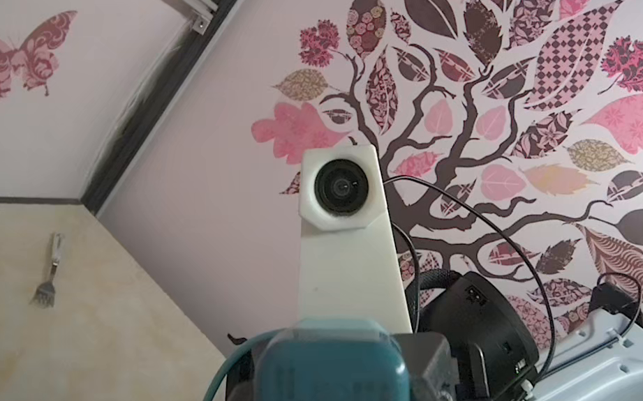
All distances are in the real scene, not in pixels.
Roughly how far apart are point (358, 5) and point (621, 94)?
448mm

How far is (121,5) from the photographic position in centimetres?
74.5

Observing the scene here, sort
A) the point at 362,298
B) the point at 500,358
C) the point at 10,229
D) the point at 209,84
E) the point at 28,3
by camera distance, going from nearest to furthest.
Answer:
the point at 362,298 < the point at 500,358 < the point at 28,3 < the point at 10,229 < the point at 209,84

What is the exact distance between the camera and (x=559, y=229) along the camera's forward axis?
72.4 cm

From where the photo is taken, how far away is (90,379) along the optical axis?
0.580 m

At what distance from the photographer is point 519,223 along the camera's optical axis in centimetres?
74.0

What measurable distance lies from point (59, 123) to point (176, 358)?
42.6 cm

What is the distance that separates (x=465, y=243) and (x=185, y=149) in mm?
545

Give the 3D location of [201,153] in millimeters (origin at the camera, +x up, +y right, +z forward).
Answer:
(91, -232, 905)

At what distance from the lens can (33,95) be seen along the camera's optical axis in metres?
0.732

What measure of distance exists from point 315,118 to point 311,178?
660mm

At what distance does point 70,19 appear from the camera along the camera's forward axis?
2.282 feet

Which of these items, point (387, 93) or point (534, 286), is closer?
point (534, 286)

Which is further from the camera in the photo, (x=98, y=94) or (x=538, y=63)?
(x=98, y=94)

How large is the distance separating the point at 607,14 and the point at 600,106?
0.138 m

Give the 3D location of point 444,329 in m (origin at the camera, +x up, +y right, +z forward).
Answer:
(-0.064, 0.067, 0.262)

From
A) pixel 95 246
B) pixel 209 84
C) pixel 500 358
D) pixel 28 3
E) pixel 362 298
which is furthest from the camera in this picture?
pixel 209 84

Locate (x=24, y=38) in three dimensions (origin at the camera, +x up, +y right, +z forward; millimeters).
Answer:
(222, -430, 658)

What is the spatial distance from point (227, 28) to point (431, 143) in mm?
449

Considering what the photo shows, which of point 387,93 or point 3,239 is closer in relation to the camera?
point 3,239

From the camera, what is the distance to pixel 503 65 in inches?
29.46

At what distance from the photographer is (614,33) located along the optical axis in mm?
701

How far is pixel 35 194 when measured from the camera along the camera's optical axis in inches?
33.17
